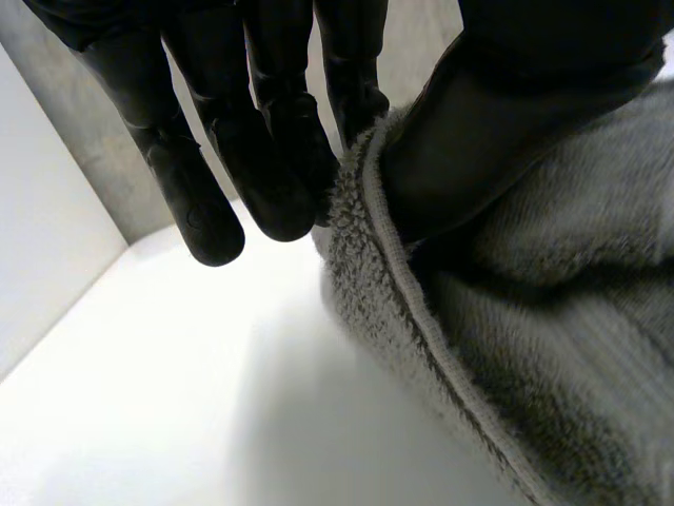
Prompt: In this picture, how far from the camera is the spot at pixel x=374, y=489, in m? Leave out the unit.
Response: 0.162

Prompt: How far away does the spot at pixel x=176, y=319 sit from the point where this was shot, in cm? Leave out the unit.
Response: 34.8

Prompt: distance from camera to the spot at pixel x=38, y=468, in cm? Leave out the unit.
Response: 24.2

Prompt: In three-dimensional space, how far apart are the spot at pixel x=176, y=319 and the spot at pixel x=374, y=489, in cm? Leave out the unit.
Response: 24.2

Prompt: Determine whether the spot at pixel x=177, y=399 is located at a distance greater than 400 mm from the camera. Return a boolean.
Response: false

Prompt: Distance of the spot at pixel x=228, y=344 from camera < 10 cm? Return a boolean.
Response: false

